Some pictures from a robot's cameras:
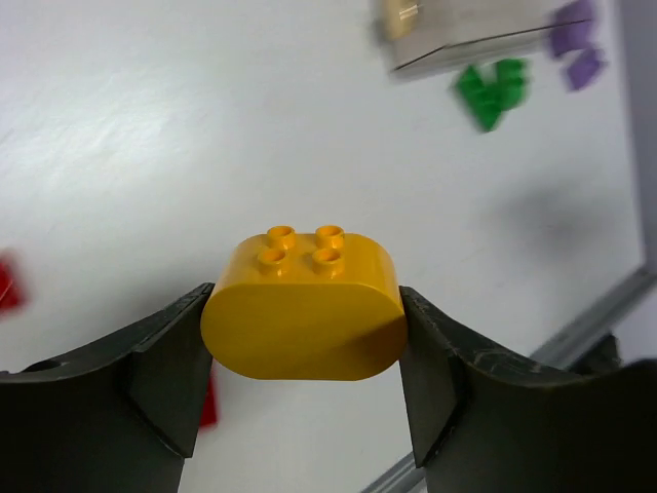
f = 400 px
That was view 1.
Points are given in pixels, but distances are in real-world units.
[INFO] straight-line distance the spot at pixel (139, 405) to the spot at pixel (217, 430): 241 millimeters
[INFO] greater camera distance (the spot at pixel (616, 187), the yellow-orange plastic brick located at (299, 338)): the spot at pixel (616, 187)
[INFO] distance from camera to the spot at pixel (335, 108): 323 millimeters
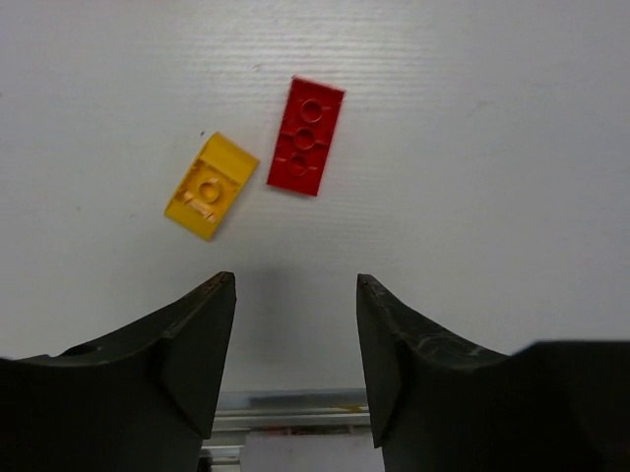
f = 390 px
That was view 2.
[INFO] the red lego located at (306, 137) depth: 226 millimeters
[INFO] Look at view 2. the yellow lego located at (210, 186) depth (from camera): 231 millimeters
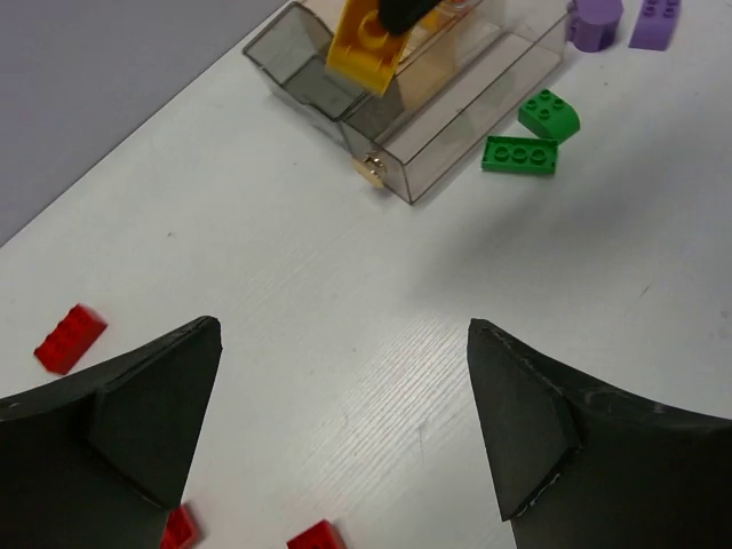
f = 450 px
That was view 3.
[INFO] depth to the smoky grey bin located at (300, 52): 511 millimeters
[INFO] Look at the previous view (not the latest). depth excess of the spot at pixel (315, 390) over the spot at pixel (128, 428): 229 millimeters
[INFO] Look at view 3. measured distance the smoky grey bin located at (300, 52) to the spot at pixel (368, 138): 207 millimeters
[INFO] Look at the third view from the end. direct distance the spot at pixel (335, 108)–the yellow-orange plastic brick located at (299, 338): 247 millimeters
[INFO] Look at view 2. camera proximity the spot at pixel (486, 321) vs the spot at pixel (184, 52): the spot at pixel (184, 52)
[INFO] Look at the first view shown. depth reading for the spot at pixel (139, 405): 83 millimeters
